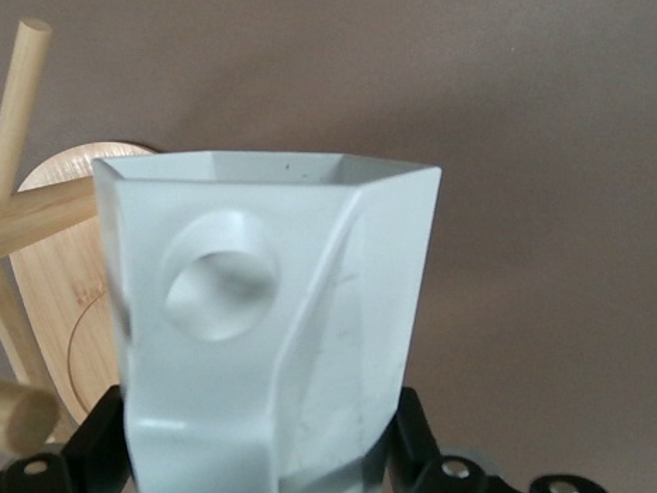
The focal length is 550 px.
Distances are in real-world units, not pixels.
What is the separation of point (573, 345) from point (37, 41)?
0.38 m

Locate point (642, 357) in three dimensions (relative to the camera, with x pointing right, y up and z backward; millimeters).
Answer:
(224, -79, -406)

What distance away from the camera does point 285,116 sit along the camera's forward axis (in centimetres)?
34.5

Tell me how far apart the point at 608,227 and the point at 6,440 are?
39.1 cm

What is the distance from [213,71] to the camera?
335 mm

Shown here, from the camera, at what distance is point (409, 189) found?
11.8cm

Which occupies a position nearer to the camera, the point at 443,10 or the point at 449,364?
the point at 443,10

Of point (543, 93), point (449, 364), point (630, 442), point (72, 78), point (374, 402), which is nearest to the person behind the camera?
point (374, 402)

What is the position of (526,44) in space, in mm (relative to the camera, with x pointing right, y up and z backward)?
(127, 131, -353)

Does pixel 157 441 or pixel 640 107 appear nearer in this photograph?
pixel 157 441

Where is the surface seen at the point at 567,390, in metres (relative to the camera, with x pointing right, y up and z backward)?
(0.170, -0.103, -0.405)

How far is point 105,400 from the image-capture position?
14.1 centimetres

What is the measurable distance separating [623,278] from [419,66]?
0.21 meters

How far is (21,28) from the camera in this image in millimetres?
163

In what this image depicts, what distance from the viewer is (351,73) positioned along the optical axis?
34.5 centimetres

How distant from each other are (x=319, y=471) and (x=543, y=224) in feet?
0.99

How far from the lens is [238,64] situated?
1.101 ft

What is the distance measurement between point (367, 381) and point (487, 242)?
0.884ft

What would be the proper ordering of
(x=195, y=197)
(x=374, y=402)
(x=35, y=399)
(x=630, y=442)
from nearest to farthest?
(x=35, y=399), (x=195, y=197), (x=374, y=402), (x=630, y=442)

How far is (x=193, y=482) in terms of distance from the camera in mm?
109

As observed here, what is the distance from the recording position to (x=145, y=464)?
4.22 inches

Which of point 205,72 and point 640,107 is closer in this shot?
point 205,72

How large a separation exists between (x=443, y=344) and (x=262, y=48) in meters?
0.23
